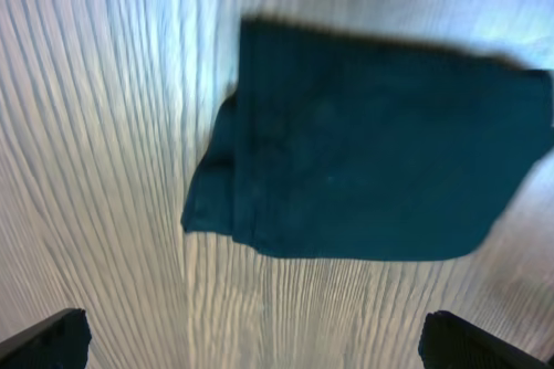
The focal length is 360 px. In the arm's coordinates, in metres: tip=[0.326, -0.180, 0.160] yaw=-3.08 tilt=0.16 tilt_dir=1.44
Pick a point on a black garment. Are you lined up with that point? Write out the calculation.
Black garment: pixel (382, 138)
Where the gripper would land: (263, 129)
Error right in the picture ≈ 0.069 m
Error up in the picture ≈ -0.004 m
Picture right, in the arm's axes = (cos(yaw), sin(yaw)) = (cos(-3.08), sin(-3.08)) = (-0.998, -0.062)
Picture up, in the arm's axes = (-sin(yaw), cos(yaw)) = (0.062, -0.998)
Move = error right · picture right + error up · picture up = 0.069 · (-0.998, -0.062) + (-0.004) · (0.062, -0.998) = (-0.069, 0.000) m
New position = tip + move = (0.326, -0.180) + (-0.069, 0.000) = (0.257, -0.180) m
Length of the move = √((-0.069)² + 0.000²) = 0.069 m
Lined up (within 0.02 m)? 0.069 ≥ 0.02, so no
